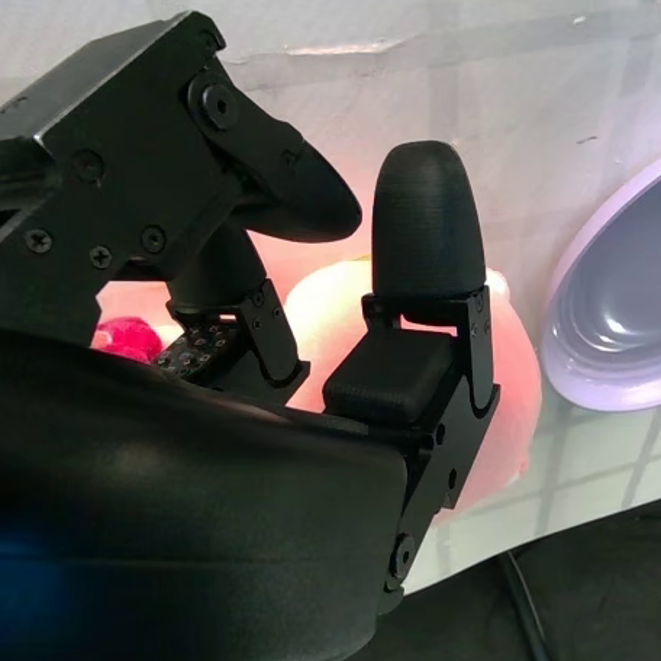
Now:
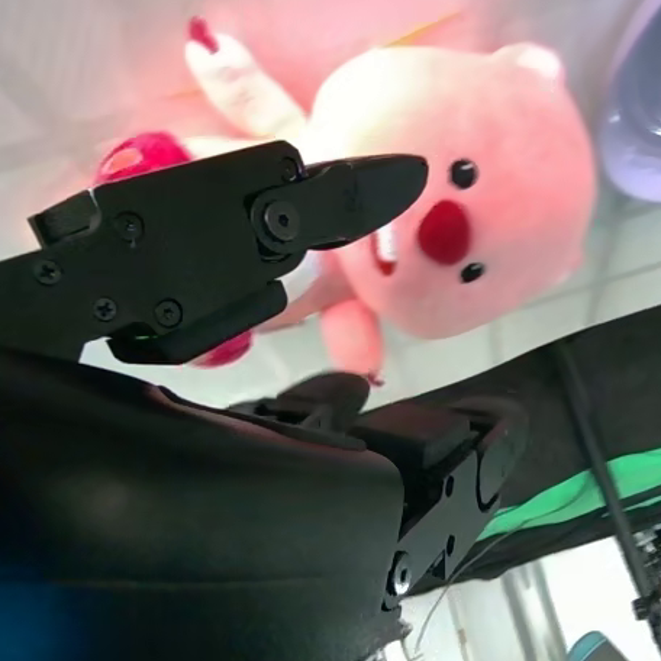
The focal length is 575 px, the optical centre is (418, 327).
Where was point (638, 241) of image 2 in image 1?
[583, 449]
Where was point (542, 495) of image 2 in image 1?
out of view
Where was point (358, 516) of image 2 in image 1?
on the gripper
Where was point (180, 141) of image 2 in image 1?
[150, 326]
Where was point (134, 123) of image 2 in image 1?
[109, 307]
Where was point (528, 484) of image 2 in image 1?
out of view
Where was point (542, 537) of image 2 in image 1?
out of view
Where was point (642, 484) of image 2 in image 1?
out of view
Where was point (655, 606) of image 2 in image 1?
out of view
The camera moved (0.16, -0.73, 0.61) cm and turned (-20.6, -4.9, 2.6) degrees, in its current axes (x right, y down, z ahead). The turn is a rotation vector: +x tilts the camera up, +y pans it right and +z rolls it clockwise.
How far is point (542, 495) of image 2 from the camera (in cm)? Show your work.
Same point in image 1: out of view, so can't triangulate
Depth ≈ 79.2 cm
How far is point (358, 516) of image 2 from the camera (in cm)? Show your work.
Same point in image 1: it moves with the camera, so can't triangulate
Depth ≈ 8.3 cm
